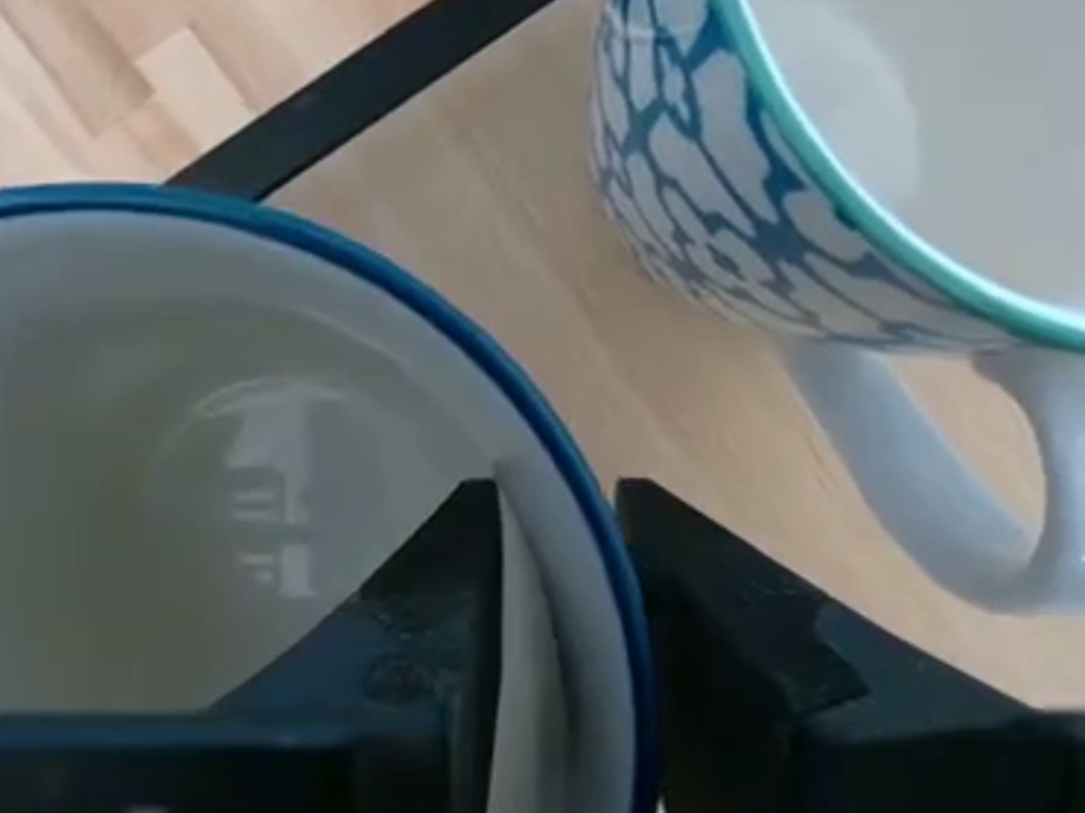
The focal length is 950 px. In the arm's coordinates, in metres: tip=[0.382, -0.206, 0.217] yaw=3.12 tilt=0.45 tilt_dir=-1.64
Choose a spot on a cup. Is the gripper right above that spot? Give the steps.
Cup: at (27, 464)
Where the gripper would land: (561, 512)
Gap right in the picture ≈ -0.065 m
Gap up in the picture ≈ 0.005 m
Picture right, in the arm's axes = (cos(yaw), sin(yaw)) = (cos(3.12), sin(3.12)) = (-1.000, 0.022)
Picture up, in the arm's axes = (-sin(yaw), cos(yaw)) = (-0.022, -1.000)
Move = gap right * picture right + gap up * picture up = -0.065 * (-1.000, 0.022) + 0.005 * (-0.022, -1.000) = (0.065, -0.006) m
New position = tip + move = (0.382, -0.206) + (0.065, -0.006) = (0.447, -0.212) m
Length of the move = sqrt(0.065^2 + (-0.006)^2) = 0.065 m
Lined up (within 0.02 m)? 0.065 >= 0.02, so no
